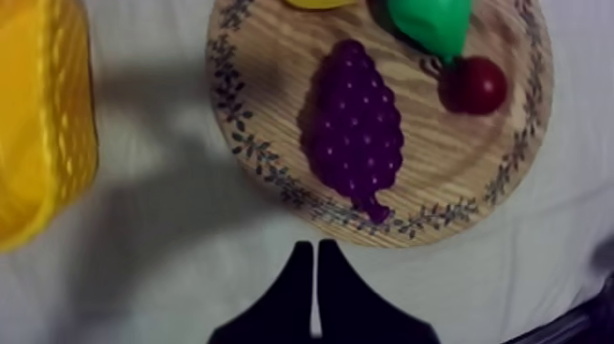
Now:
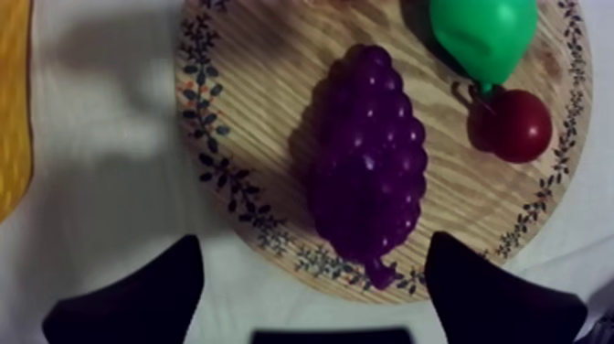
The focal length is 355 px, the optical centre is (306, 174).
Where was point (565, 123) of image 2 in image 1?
[528, 80]
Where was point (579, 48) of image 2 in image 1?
[530, 15]
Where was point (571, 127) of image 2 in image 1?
[535, 84]
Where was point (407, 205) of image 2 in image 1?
[387, 150]
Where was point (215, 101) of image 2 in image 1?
[239, 94]
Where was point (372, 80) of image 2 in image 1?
[349, 63]
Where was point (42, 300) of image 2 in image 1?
[104, 275]
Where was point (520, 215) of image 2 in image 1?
[501, 165]
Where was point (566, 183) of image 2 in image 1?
[541, 134]
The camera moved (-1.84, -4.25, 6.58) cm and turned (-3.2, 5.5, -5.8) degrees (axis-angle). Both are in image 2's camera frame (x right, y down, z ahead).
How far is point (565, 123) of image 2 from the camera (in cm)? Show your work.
In image 1: (528, 80)
Lens distortion: too large to triangulate
Estimated depth ≈ 23.6 cm
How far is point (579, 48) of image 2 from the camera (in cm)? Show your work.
In image 1: (530, 15)
Lens distortion: too large to triangulate
Estimated depth ≈ 21.9 cm
